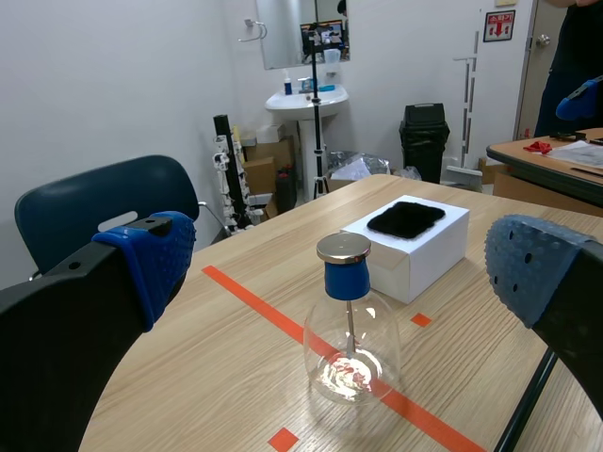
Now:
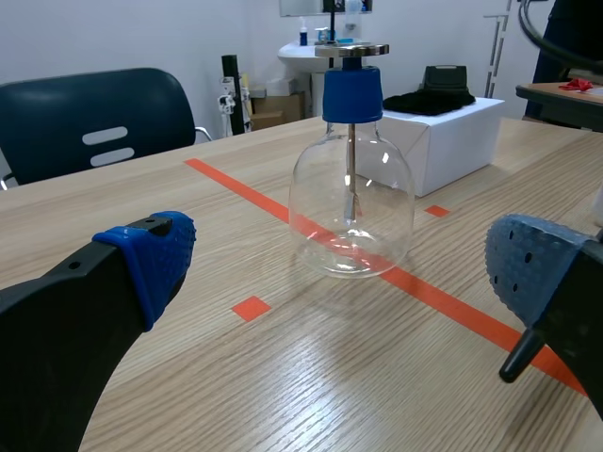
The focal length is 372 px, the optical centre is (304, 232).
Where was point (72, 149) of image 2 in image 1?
[89, 239]
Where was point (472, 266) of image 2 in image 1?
[450, 382]
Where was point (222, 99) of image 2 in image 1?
[217, 157]
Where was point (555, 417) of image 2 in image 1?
out of view
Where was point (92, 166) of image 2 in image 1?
hidden
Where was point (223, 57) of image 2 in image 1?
[215, 118]
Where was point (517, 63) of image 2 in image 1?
[490, 98]
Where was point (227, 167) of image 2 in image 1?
[241, 275]
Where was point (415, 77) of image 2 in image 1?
[396, 116]
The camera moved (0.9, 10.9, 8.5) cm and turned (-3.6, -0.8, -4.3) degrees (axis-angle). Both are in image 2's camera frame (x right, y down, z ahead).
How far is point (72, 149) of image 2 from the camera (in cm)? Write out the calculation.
Same point in image 1: (89, 239)
Lens distortion: small
Without the rotation = (89, 239) rotated by (3.6, 0.8, 4.3) degrees = (96, 200)
Parallax in y = 200 - 149 = 51 px
Pixels from centre = 200 - 232 = -32 px
Depth = (focal length × move down - pixels from centre × move ahead) / parallax = (372 × 10.9 - (-32) × 8.5) / 51 = (4054.8 - (-272)) / 51 = 4326.8 / 51 = 84.8 cm
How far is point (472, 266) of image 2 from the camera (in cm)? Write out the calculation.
Same point in image 1: (450, 382)
Lens distortion: small
Without the rotation = (450, 382) rotated by (3.6, 0.8, 4.3) degrees = (442, 367)
Parallax in y = 367 - 266 = 101 px
Pixels from centre = 367 - 232 = 135 px
Depth = (focal length × move down - pixels from centre × move ahead) / parallax = (372 × 10.9 - 135 × 8.5) / 101 = (4054.8 - 1147.5) / 101 = 2907.3 / 101 = 28.8 cm
